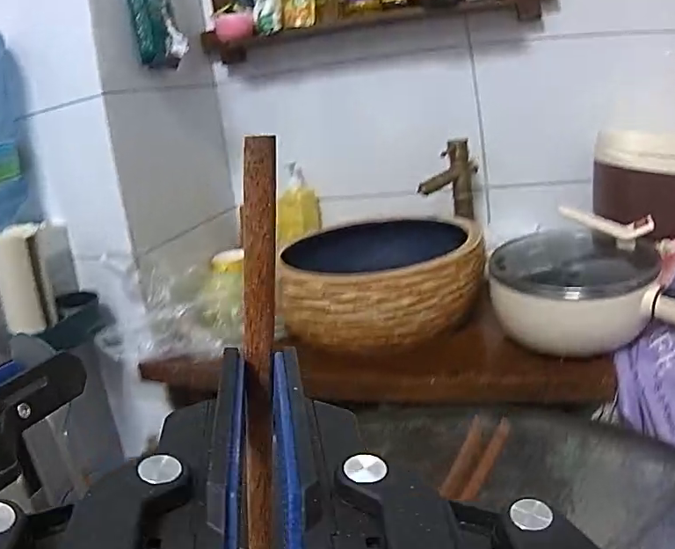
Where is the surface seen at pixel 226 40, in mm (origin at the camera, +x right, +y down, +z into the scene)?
(-230, -503, 1068)

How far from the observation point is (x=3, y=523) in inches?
2.40

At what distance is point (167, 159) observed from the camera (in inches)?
40.58

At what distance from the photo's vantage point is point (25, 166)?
3.095 ft

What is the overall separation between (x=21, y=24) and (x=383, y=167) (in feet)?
2.69

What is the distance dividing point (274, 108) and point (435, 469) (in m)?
0.89

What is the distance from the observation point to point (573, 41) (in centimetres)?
96.4

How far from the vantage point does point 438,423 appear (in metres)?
0.68

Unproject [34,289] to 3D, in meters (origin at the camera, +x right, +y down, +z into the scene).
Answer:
(-0.483, 0.033, 0.774)

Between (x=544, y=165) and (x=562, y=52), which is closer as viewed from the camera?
(x=562, y=52)

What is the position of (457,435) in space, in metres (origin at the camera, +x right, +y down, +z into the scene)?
(0.153, 0.201, 0.644)

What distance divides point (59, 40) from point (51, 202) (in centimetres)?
32.2

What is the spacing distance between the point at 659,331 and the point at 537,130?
1.722ft

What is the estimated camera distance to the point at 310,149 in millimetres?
1197

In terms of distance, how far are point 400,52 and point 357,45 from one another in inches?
3.78

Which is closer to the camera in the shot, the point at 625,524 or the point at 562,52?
the point at 625,524

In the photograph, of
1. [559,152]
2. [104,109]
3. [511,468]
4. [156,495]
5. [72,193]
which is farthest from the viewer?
[559,152]

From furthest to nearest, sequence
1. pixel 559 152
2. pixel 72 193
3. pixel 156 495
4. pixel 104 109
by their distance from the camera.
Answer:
pixel 559 152 → pixel 72 193 → pixel 104 109 → pixel 156 495

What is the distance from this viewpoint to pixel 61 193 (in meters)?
0.94

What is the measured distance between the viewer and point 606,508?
1.532 ft

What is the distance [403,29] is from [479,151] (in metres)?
0.30

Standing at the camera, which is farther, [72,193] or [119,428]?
[119,428]

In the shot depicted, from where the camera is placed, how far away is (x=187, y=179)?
3.608ft
